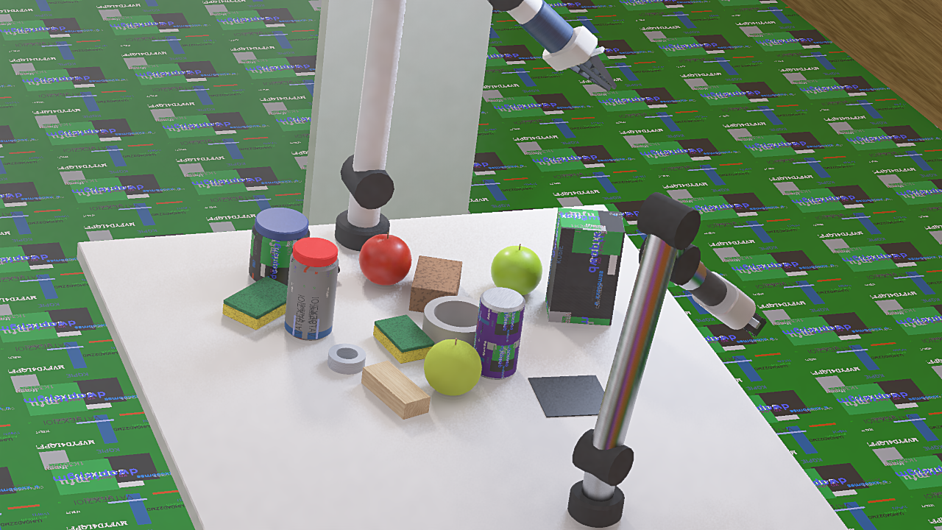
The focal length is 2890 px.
Question: How far apart, point to point, are the jar at column 311, row 288 and the tile at column 568, row 395 (feet)?
Answer: About 1.3 ft.

Question: what is distance of the can at column 499, row 332 to the camera
Use feet.
Answer: About 13.7 ft.

Question: the depth at the tile at column 568, row 395 (feet)?
Answer: About 13.8 ft.

Question: What's the straight distance from the can at column 499, row 332 over to the box at column 434, row 281 (feet)?
Answer: About 0.7 ft.

Question: Along the viewing direction, how far away is the point at column 675, row 475 (feet)?
Answer: About 13.3 ft.

Question: In three-dimensional space, how far apart are the point at column 717, row 311 and the point at column 397, row 93 (feet)?
Answer: About 7.1 ft.

